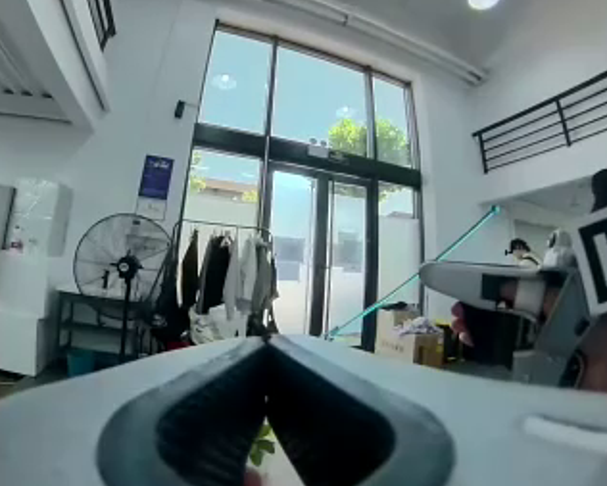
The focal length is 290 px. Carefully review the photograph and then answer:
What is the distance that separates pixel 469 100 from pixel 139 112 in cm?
570.7

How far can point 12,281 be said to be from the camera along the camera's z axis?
1665 mm

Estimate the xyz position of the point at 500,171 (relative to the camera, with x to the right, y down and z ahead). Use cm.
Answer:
(336.5, -110.0, 440.8)

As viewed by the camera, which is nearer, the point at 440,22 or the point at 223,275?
the point at 223,275

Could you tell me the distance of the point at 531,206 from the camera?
5.259 metres

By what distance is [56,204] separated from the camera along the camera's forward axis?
1.972 meters

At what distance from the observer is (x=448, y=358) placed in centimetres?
363.4

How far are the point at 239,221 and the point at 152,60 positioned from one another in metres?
2.174

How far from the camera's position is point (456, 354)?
3.678m

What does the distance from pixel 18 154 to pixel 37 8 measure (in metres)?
1.845

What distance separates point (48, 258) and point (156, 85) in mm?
2126

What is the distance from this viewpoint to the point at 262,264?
277.7 centimetres

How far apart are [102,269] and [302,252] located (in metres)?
2.243

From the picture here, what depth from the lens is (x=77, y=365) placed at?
5.978 ft

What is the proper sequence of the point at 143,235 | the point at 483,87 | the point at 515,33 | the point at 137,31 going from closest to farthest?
1. the point at 143,235
2. the point at 137,31
3. the point at 515,33
4. the point at 483,87

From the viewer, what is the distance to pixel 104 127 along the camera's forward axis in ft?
7.887

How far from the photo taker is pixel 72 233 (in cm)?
226.1

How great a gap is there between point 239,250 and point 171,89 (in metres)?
1.968

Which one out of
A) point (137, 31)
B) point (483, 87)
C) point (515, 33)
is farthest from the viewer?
point (483, 87)

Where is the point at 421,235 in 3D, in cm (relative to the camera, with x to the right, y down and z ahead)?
(183.2, -9.1, 441.3)

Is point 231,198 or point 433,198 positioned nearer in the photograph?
point 231,198

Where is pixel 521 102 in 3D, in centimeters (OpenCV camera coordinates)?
(368.7, -216.4, 392.7)

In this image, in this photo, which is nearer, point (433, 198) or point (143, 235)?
point (143, 235)
